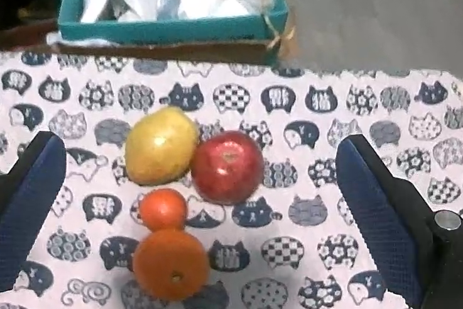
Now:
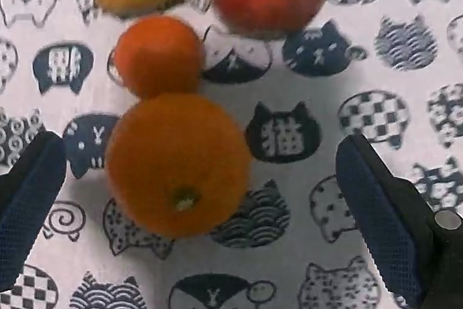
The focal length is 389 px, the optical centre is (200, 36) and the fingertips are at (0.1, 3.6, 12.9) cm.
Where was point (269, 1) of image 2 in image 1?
[225, 188]
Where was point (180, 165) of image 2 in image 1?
[176, 257]
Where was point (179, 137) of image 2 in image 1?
[175, 248]
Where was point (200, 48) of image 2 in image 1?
[185, 206]
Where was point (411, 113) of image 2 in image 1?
[306, 250]
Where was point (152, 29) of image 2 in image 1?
[159, 194]
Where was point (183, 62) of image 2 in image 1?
[175, 213]
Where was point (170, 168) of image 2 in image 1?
[171, 258]
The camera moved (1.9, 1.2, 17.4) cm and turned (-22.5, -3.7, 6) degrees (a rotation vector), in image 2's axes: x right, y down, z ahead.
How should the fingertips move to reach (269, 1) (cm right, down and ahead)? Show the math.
In image 1: (225, 188)
Lens distortion: too large to triangulate
Estimated depth ≈ 17.6 cm
Right of the camera = (x − centre x) × depth / focal length = (269 − 200) × 17.6 / 389 = 3.1 cm
Down from the camera = (y − centre y) × depth / focal length = (1 − 36) × 17.6 / 389 = -1.6 cm
From the fingertips = (right, down, depth) − fingertips = (3.1, -1.6, 17.6) − (0.1, 3.6, 12.9) = (3.0, -5.2, 4.7) cm
Between the fingers? no
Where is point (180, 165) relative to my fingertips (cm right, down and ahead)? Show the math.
In image 1: (176, 257)
Lens distortion: too large to triangulate
Estimated depth ≈ 14.2 cm
Right of the camera ≈ -0.8 cm
Down from the camera ≈ 4.9 cm
From the fingertips = (right, down, depth) − fingertips = (-0.8, 4.9, 14.2) − (0.1, 3.6, 12.9) = (-0.9, 1.3, 1.3) cm
Between the fingers? maybe
